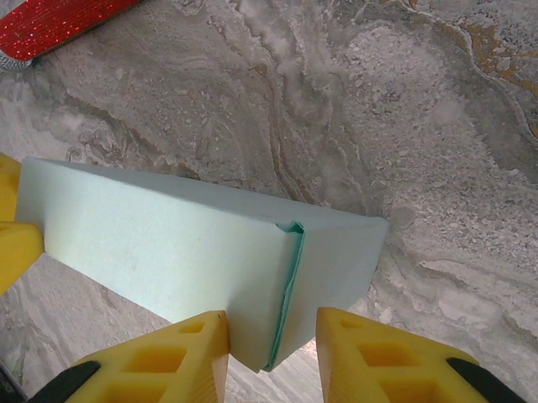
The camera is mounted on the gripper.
How far does the TCP still need to travel forward to reach the level of the red glitter pen at x=38, y=25, in inches? Answer: 10.4 in.
Find the left/right offset of the red glitter pen at x=38, y=25 relative to the tips of the gripper. (in inches) Answer: Left by 8.2 in.
